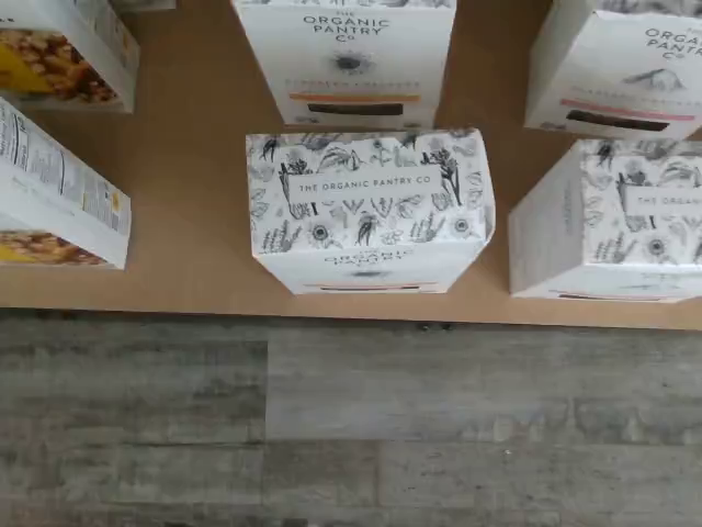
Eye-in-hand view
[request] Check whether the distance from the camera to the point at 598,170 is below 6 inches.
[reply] No.
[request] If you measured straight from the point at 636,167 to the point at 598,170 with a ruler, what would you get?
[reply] 0.7 inches or so.
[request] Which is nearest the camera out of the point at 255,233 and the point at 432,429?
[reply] Should be the point at 255,233.
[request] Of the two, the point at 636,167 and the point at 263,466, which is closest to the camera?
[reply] The point at 636,167.
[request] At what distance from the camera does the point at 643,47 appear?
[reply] 14.8 inches.
